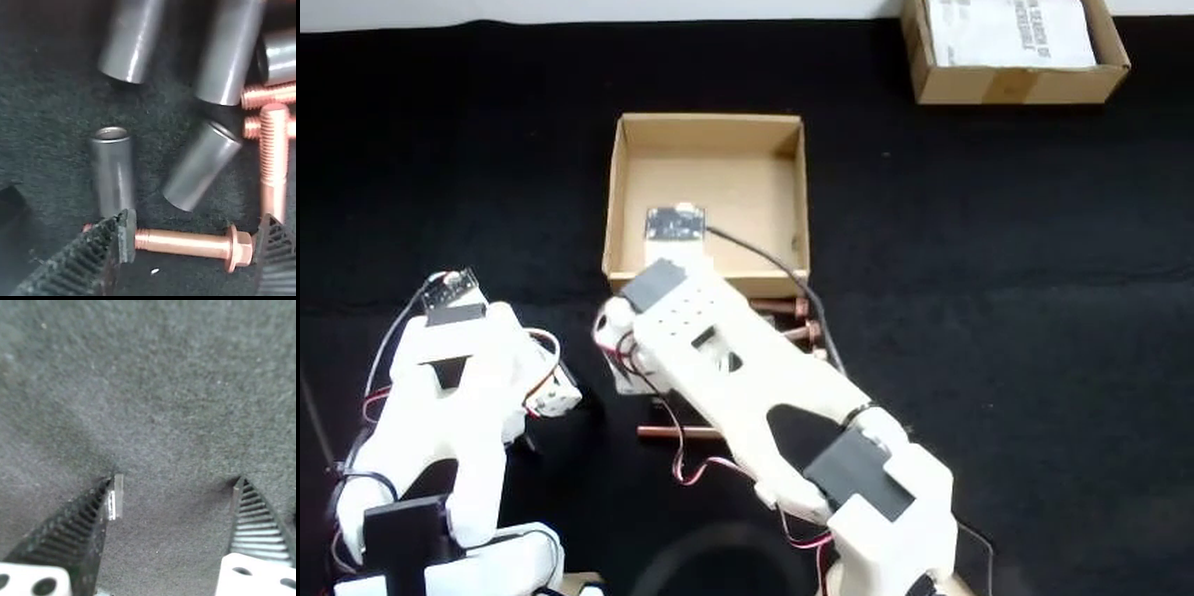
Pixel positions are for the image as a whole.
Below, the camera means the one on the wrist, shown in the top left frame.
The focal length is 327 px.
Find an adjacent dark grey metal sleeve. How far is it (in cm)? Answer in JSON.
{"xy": [111, 169], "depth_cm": 14.4}
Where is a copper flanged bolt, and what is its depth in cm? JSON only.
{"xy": [195, 244], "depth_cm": 16.0}
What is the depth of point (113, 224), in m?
0.123
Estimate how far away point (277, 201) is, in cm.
14.1
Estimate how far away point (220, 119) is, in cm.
14.6
